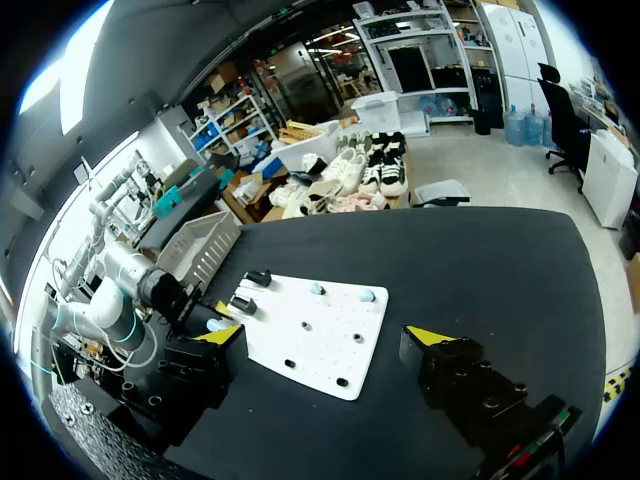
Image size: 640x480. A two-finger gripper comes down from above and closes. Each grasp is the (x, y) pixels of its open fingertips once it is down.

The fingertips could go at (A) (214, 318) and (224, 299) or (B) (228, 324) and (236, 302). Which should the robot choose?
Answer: A

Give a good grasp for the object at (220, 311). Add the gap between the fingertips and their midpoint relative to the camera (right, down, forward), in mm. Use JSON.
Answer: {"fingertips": [[213, 319], [224, 298]], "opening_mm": 47, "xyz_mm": [-200, 109, 354]}

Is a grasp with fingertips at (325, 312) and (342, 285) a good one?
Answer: No

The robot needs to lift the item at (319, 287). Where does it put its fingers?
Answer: [[314, 301], [324, 282]]

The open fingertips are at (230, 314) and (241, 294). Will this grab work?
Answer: No

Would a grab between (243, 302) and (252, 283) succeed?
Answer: No

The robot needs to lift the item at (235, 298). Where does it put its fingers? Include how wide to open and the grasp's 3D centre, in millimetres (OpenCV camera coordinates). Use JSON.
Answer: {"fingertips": [[241, 319], [252, 297]], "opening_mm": 47, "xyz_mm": [-140, 104, 355]}

